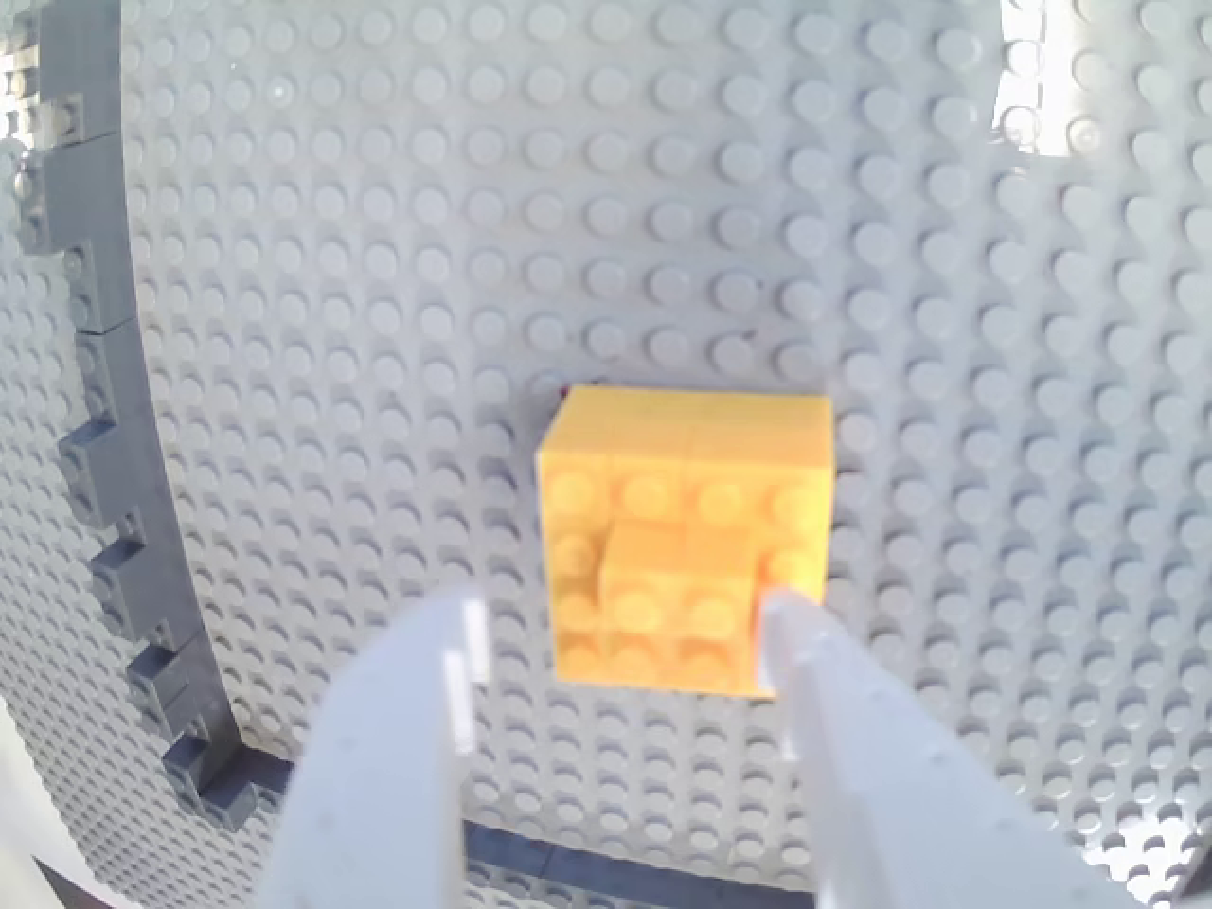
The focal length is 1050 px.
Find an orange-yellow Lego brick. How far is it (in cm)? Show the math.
Pixel: (688, 500)
Endpoints: (544, 534), (826, 548)
Size in the image = √((826 - 544)² + (548 - 534)²) = 282 px
Physical size ≈ 3.2 cm
Depth = focal length × physical size / size in the image = 1050 × 3.2 / 282 = 11.9 cm
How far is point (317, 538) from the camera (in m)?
0.165
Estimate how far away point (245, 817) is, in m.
0.192
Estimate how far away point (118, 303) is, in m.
0.152
